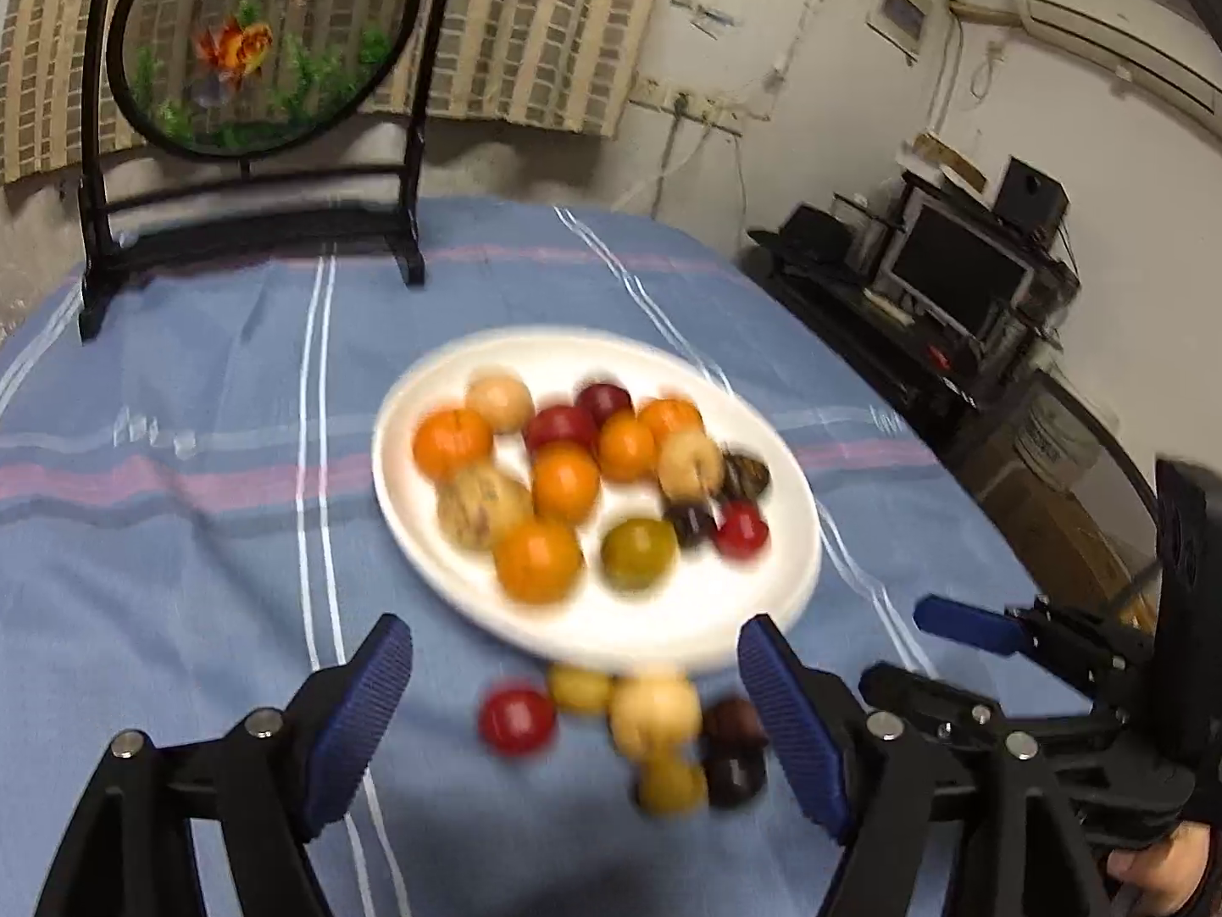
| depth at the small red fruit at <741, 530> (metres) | 0.27 |
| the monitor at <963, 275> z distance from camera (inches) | 42 |
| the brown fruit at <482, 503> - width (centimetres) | 4 |
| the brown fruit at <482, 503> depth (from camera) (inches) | 9 |
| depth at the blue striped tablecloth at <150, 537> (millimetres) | 198 |
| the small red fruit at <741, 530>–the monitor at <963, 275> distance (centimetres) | 141 |
